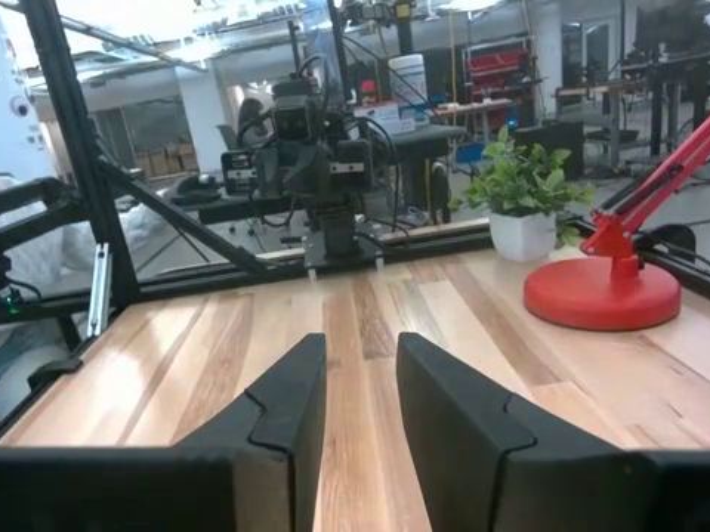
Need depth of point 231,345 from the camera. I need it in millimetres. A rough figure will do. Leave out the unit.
568
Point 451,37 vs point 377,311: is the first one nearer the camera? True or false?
false
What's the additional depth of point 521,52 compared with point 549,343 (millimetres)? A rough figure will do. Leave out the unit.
3483
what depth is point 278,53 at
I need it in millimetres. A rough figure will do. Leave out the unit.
4030
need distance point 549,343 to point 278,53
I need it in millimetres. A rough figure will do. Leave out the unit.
4100
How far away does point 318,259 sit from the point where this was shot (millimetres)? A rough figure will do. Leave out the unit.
754
